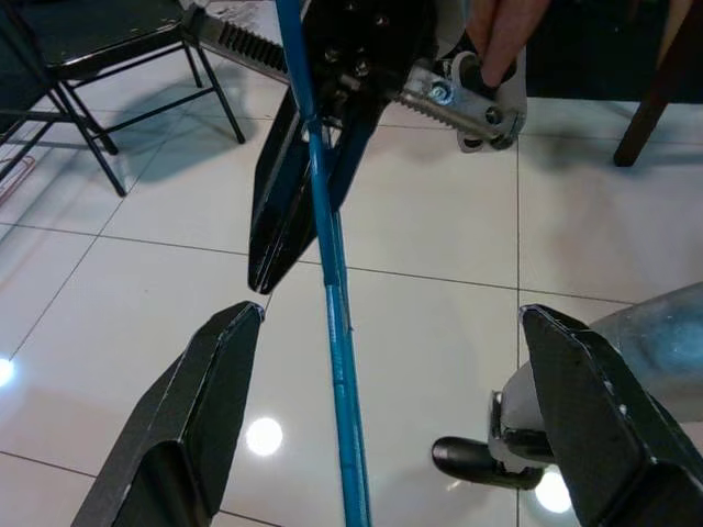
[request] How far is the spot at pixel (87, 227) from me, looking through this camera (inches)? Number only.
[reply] 45.9
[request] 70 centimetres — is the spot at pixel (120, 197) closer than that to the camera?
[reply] no
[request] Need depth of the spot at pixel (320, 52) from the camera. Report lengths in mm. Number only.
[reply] 144
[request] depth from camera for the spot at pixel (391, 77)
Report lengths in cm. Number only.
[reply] 14.7
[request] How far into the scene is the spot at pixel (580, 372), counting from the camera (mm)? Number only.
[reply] 84
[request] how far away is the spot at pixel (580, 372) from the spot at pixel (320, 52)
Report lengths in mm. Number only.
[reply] 119
